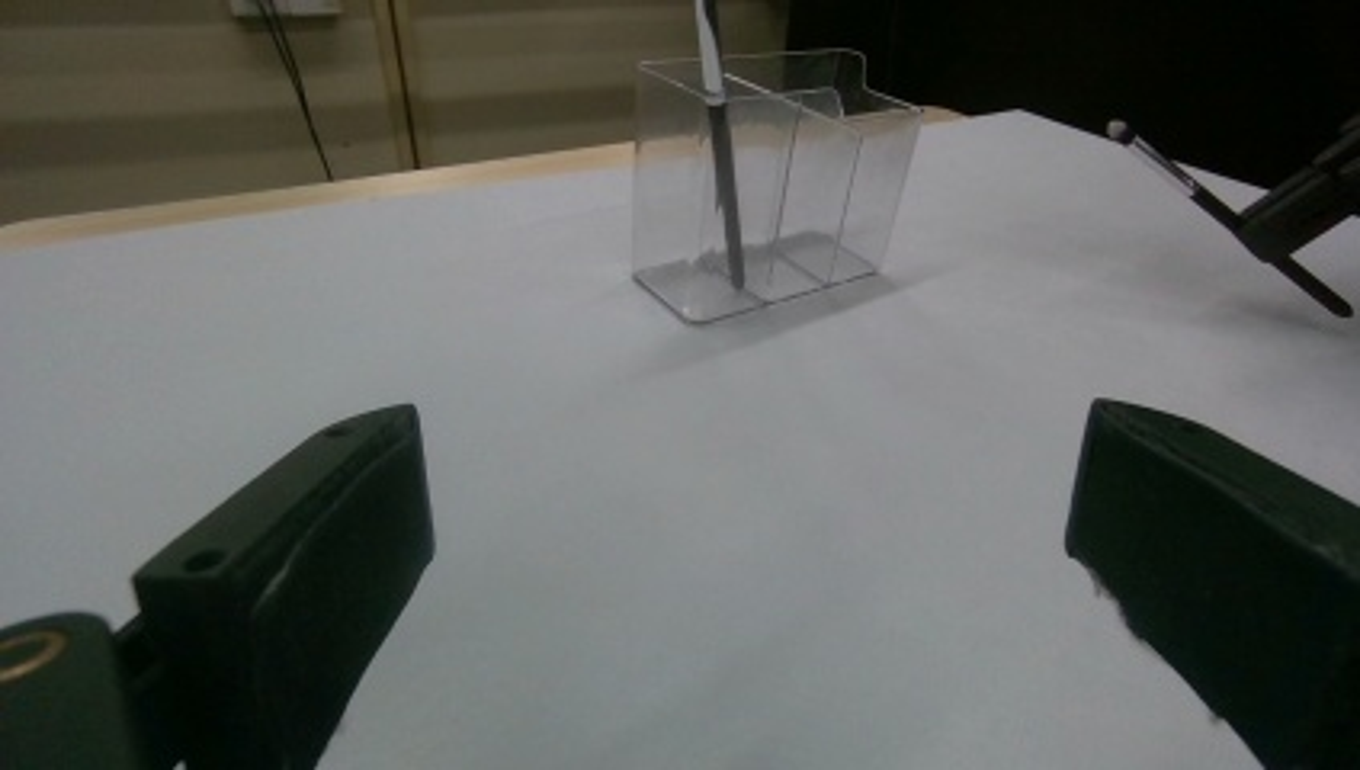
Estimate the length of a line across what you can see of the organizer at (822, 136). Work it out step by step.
Actual span ≈ 13.2 cm
Edges: (636, 187), (902, 187)
Span in the image = 902 - 636 = 266 px
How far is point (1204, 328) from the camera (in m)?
0.35
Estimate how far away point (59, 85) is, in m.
1.08
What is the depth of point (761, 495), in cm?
23.6
